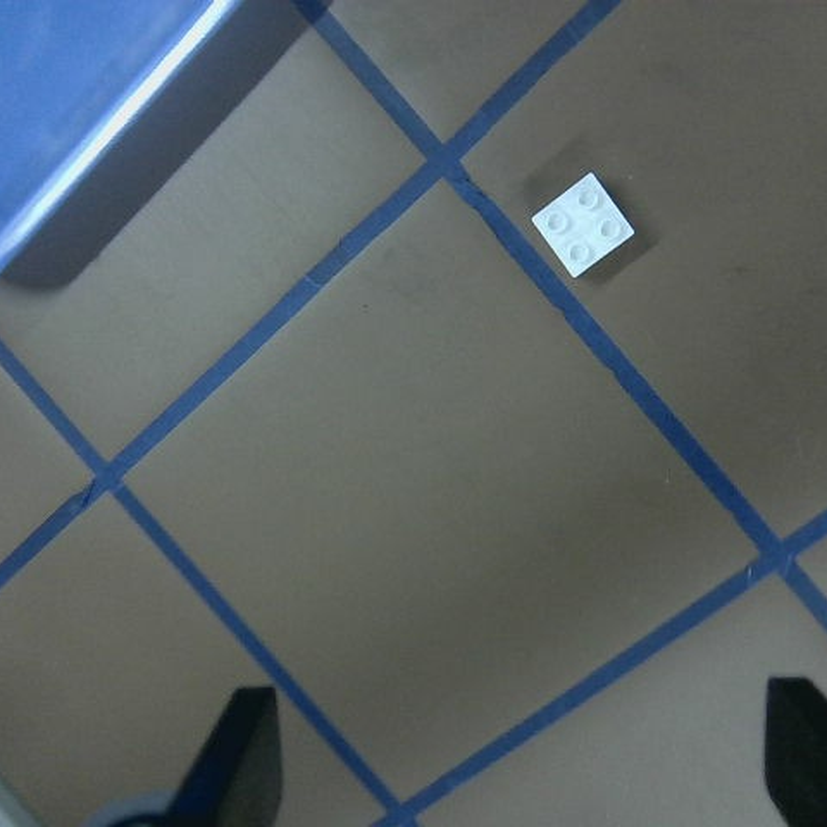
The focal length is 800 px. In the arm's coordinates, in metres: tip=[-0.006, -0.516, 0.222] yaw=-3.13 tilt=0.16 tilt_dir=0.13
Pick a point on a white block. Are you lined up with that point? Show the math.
White block: at (583, 224)
Where the gripper would land: (559, 473)
Gap right in the image ≈ 0.011 m
Gap up in the image ≈ 0.112 m
Image right, in the arm's axes = (cos(yaw), sin(yaw)) = (cos(-3.13), sin(-3.13)) = (-1.000, -0.012)
Image up, in the arm's axes = (-sin(yaw), cos(yaw)) = (0.012, -1.000)
Move = gap right × image right + gap up × image up = 0.011 × (-1.000, -0.012) + 0.112 × (0.012, -1.000) = (-0.010, -0.112) m
Target = tip + move = (-0.006, -0.516) + (-0.010, -0.112) = (-0.016, -0.628) m
Distance to move = √((-0.010)² + (-0.112)²) = 0.112 m
Lined up (within 0.02 m)? 0.112 ≥ 0.02, so no
